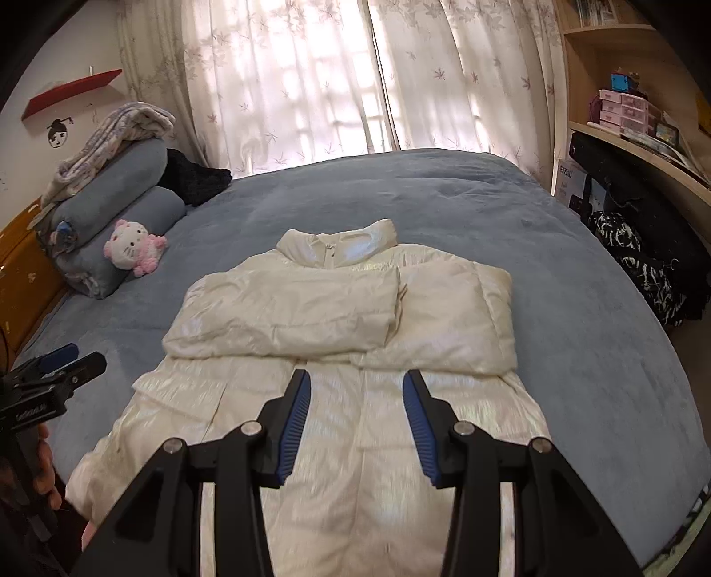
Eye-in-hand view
**Estimate the camera's range to the spot at pixel x=454, y=269.
1: 55.2 centimeters 2: 35.4 centimeters 3: 22.7 centimeters 4: 14.6 centimeters**
2

**Quick check: how far is the spot at pixel x=454, y=269 from the spot at pixel x=205, y=136?
1: 147.8 centimeters 2: 77.8 centimeters**
1

**Can you tell how far the spot at pixel x=330, y=121 is from the camera?
1: 185.4 centimeters 2: 110.2 centimeters**
2

**Measure how far the spot at pixel x=402, y=180 and the spot at pixel x=148, y=400 are from each other.
1: 86.3 centimeters 2: 141.7 centimeters**
1

**which one is more distant the spot at pixel x=205, y=136 or the spot at pixel x=346, y=173
1: the spot at pixel x=346, y=173 2: the spot at pixel x=205, y=136**
2

**From this vantage point, how far off is the spot at pixel x=148, y=400?
1: 13.4 centimeters 2: 29.0 centimeters**
2

**How far off is the spot at pixel x=402, y=180 from whoever took this picture?
1: 79.8 centimeters 2: 22.8 centimeters 3: 12.2 centimeters 4: 42.7 centimeters**
1

**Estimate the distance that separates the spot at pixel x=346, y=173 and the spot at pixel x=398, y=373.
1: 152.7 centimeters 2: 86.7 centimeters**
2

